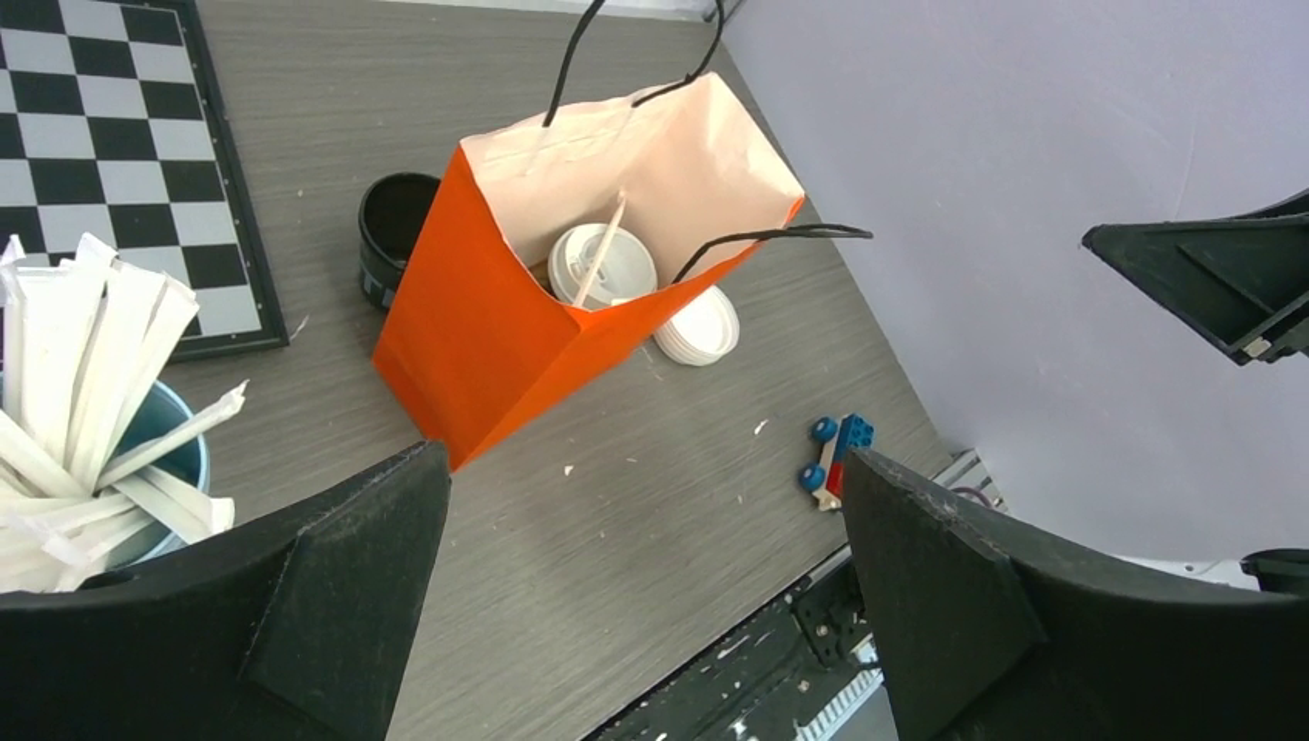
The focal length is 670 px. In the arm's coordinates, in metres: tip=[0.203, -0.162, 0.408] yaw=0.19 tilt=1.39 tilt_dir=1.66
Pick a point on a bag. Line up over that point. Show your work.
Bag: pixel (488, 351)
Where the gripper would land: (358, 635)
Offset right in the picture ≈ 0.020 m
Offset up in the picture ≈ 0.144 m
Picture right, in the arm's axes = (cos(yaw), sin(yaw)) = (cos(0.19), sin(0.19)) = (0.982, 0.189)
Picture up, in the arm's axes = (-sin(yaw), cos(yaw)) = (-0.189, 0.982)
Move = offset right × picture right + offset up × picture up = 0.020 × (0.982, 0.189) + 0.144 × (-0.189, 0.982) = (-0.008, 0.145) m
Goal = tip + move = (0.203, -0.162) + (-0.008, 0.145) = (0.195, -0.017) m
Distance to move = √((-0.008)² + 0.145²) = 0.145 m
Lined up before the move (within 0.02 m)? 0.145 ≥ 0.02, so no
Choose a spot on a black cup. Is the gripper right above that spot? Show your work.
Black cup: pixel (397, 199)
Where the gripper would land: (358, 635)
Offset right in the picture ≈ -0.044 m (measured in the arm's xy plane; from this camera angle, the point appears right of the landing spot)
Offset up in the picture ≈ 0.299 m
Picture right, in the arm's axes = (cos(yaw), sin(yaw)) = (cos(0.19), sin(0.19)) = (0.982, 0.189)
Picture up, in the arm's axes = (-sin(yaw), cos(yaw)) = (-0.189, 0.982)
Move = offset right × picture right + offset up × picture up = -0.044 × (0.982, 0.189) + 0.299 × (-0.189, 0.982) = (-0.100, 0.285) m
Goal = tip + move = (0.203, -0.162) + (-0.100, 0.285) = (0.103, 0.123) m
Distance to move = √((-0.100)² + 0.285²) = 0.302 m
Lined up (within 0.02 m)? 0.302 ≥ 0.02, so no
